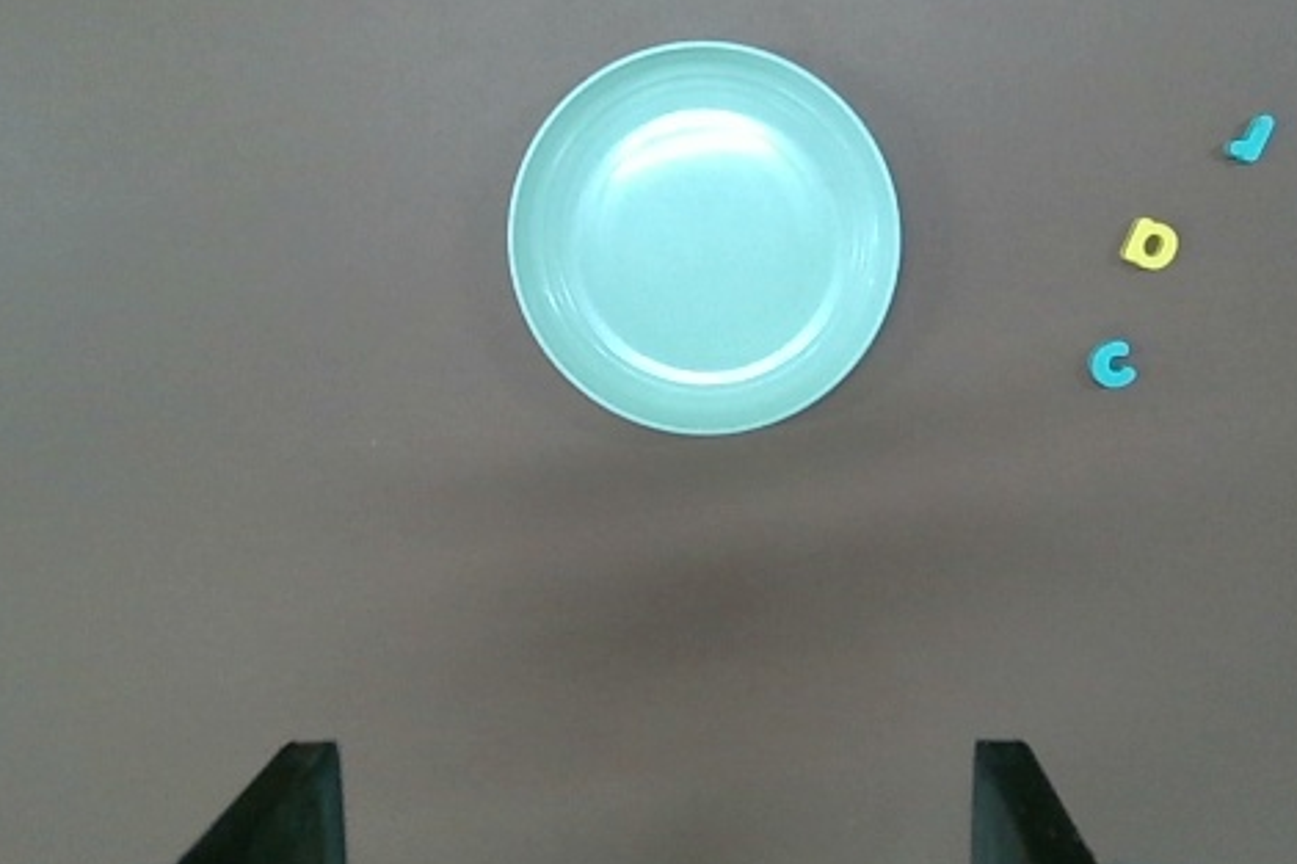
Determine whether the green plate at pixel (x=705, y=202) is narrower than 50 cm. yes
camera to the green plate at pixel (x=705, y=202) distance pls
(Unit: cm) I'd say 55.5 cm.
